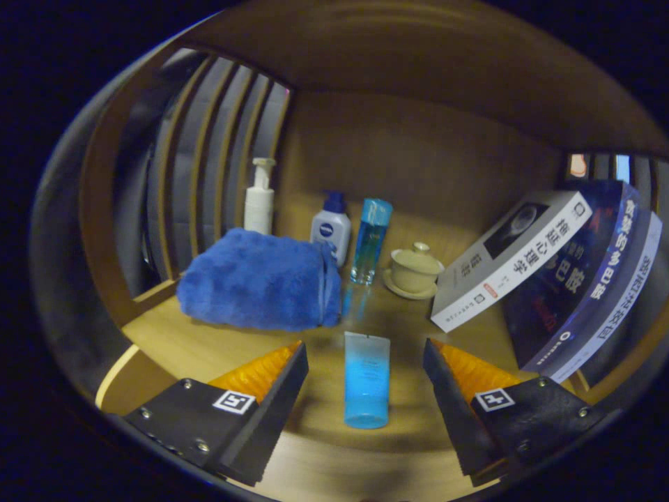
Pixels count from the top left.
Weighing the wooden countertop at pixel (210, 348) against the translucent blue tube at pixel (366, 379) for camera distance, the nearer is the translucent blue tube.
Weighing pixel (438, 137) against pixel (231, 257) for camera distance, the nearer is pixel (231, 257).
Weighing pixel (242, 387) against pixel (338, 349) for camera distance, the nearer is pixel (242, 387).
